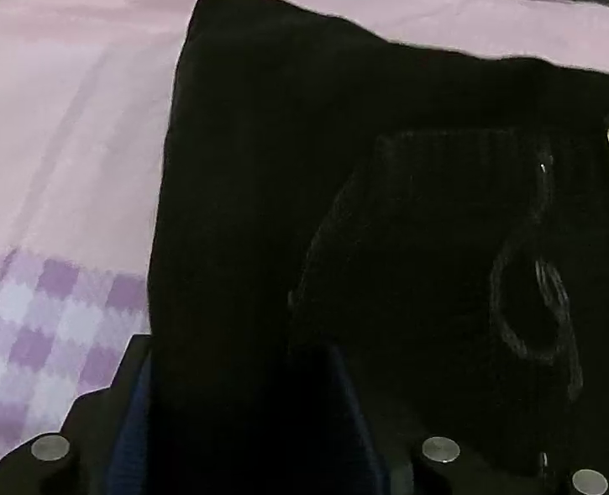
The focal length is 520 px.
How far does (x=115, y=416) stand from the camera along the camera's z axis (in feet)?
0.284

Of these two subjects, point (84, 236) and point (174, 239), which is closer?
point (174, 239)

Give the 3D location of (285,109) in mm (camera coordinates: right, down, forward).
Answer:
(-5, -41, 150)

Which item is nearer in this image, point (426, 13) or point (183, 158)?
point (183, 158)

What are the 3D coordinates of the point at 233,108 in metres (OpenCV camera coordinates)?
(-0.020, -0.041, 0.148)

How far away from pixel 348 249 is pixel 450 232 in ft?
0.101

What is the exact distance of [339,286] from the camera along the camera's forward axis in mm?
137

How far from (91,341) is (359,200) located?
96 mm

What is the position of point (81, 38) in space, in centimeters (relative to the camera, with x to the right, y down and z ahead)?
(-10.3, -9.8, 21.2)

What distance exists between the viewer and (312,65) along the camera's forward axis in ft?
0.514

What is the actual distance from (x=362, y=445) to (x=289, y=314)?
0.052 m

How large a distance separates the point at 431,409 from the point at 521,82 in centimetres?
11.4

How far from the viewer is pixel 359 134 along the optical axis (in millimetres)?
153

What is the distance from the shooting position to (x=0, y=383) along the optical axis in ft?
0.485

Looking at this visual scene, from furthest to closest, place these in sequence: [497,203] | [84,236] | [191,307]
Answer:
[84,236] > [497,203] > [191,307]

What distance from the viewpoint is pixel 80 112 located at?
19.5 cm

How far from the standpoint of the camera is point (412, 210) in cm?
14.7

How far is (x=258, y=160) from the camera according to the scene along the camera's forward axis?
14.3cm

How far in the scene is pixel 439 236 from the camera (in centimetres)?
14.5

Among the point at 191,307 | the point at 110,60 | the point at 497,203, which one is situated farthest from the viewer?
the point at 110,60

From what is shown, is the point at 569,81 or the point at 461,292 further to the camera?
the point at 569,81

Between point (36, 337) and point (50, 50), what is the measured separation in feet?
0.449

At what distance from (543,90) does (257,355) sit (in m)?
0.133
